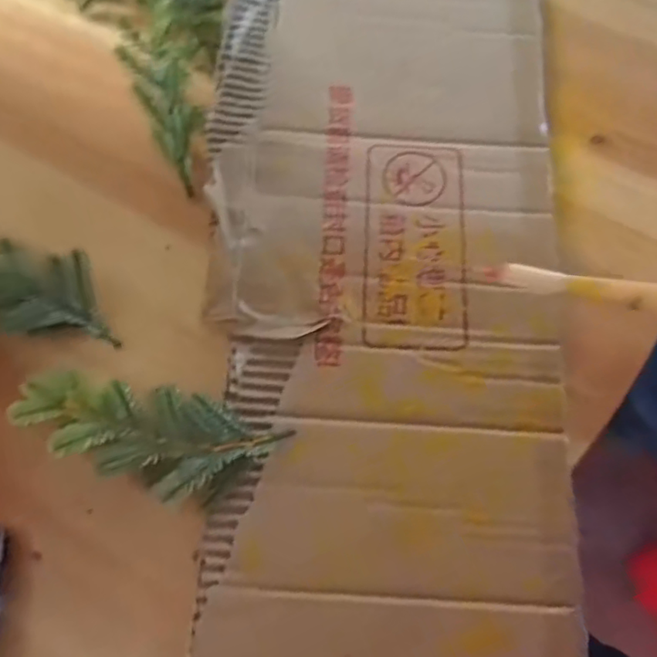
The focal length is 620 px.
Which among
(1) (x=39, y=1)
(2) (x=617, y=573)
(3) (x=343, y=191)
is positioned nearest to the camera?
(3) (x=343, y=191)

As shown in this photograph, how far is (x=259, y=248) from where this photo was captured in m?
0.332

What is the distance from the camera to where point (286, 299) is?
32.5 cm

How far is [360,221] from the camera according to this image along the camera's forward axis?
338mm

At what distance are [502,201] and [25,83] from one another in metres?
0.296

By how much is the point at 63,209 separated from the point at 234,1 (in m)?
0.166

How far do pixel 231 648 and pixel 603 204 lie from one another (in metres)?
0.293

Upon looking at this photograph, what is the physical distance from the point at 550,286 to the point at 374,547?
0.497 feet

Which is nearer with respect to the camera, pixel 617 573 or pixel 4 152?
pixel 4 152

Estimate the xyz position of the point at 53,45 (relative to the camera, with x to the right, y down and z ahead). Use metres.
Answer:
(-0.173, -0.178, 0.384)

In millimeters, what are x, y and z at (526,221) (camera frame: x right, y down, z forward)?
(109, -59, 334)

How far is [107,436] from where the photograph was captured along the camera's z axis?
0.298 meters

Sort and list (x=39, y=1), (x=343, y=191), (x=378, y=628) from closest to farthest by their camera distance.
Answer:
(x=378, y=628) → (x=343, y=191) → (x=39, y=1)

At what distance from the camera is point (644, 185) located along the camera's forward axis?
0.346 m

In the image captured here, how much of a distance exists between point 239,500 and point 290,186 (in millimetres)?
167

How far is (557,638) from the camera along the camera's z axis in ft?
0.918

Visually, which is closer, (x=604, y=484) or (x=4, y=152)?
(x=4, y=152)

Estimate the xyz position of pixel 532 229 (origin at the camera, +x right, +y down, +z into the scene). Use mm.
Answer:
(112, -54, 332)

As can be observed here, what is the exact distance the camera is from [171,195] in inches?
13.96

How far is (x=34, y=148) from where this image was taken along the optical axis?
36.1cm

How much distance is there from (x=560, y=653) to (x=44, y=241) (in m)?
0.323

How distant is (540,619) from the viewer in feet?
0.923

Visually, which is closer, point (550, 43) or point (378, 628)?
point (378, 628)
